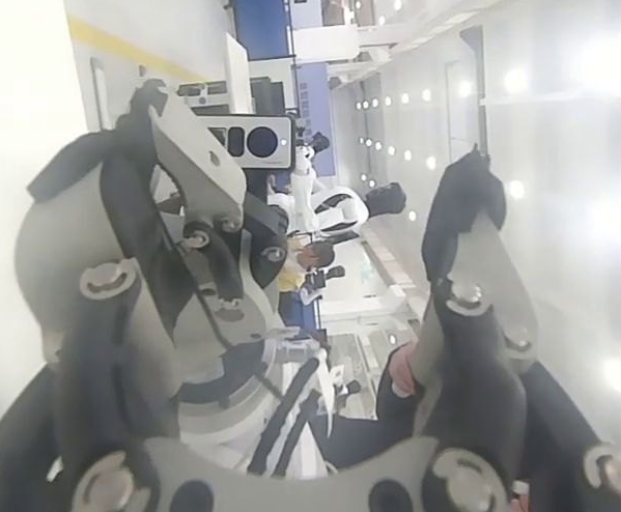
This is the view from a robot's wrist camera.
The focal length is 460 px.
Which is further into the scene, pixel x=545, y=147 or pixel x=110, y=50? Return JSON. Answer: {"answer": "pixel x=545, y=147"}
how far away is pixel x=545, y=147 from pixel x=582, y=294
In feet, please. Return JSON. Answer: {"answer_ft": 5.4}
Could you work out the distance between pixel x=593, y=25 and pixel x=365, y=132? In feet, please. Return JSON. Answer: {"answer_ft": 10.2}
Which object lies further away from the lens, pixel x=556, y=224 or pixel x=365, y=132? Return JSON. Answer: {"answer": "pixel x=365, y=132"}
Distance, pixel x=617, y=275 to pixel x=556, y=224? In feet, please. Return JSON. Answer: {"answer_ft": 2.6}
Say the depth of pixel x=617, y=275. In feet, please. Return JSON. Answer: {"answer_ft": 15.7}
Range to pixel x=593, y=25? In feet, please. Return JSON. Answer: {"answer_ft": 14.3}
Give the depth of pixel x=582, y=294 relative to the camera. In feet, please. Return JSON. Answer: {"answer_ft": 17.0}
